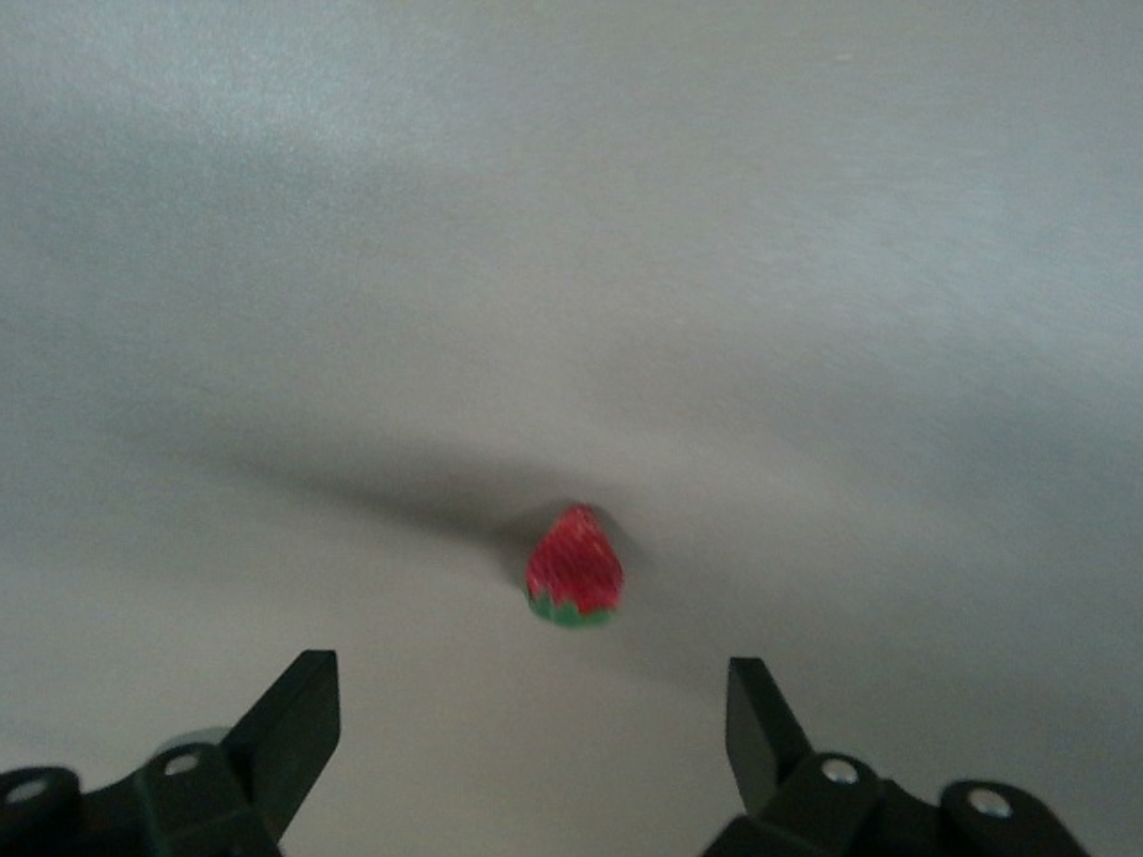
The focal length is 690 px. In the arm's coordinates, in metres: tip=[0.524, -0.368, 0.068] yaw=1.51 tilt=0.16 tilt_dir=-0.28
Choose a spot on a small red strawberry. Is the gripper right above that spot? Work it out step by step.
Small red strawberry: pixel (574, 566)
Going straight down, the gripper lands at: (549, 596)
Offset right in the picture ~ 0.007 m
Offset up in the picture ~ 0.010 m
Picture right, in the arm's axes = (cos(yaw), sin(yaw)) = (cos(1.51), sin(1.51)) = (0.061, 0.998)
Picture up, in the arm's axes = (-sin(yaw), cos(yaw)) = (-0.998, 0.061)
Move = offset right * picture right + offset up * picture up = 0.007 * (0.061, 0.998) + 0.010 * (-0.998, 0.061) = (-0.010, 0.008) m
Goal = tip + move = (0.524, -0.368) + (-0.010, 0.008) = (0.514, -0.360) m
Distance to move = sqrt((-0.010)**2 + 0.008**2) = 0.013 m
Lined up (within 0.02 m)? 0.013 < 0.02, so yes
